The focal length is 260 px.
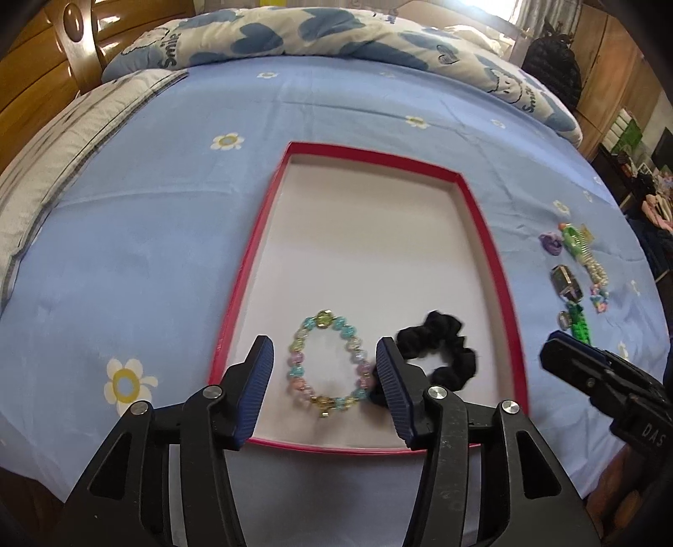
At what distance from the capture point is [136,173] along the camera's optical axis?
25.6 cm

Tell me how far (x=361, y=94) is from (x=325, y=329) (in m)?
0.471

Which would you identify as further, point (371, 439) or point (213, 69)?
point (213, 69)

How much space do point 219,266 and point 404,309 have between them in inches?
5.93

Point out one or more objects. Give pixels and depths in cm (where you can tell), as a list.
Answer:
- red-rimmed white tray [484, 235]: 22.4 cm
- pastel bead bracelet [326, 366]
- folded quilt [294, 38]
- black scrunchie [439, 349]: 17.4 cm

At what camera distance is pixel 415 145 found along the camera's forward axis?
336 millimetres

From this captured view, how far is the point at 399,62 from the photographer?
56.8 centimetres

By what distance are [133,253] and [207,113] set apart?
11.60 inches

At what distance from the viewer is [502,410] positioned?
6.3 centimetres

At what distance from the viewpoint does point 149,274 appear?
186 mm

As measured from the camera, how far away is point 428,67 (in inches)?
22.19

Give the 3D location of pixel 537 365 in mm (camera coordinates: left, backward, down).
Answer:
(-201, -174, 83)

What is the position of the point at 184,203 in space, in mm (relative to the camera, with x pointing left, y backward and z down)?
(144, -232, -76)

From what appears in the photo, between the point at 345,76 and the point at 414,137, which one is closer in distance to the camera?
the point at 414,137

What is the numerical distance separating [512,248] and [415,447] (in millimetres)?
286

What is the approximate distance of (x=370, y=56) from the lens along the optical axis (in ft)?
1.857

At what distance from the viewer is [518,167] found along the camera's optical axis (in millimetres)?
369

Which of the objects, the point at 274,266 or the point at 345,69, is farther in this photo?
the point at 345,69
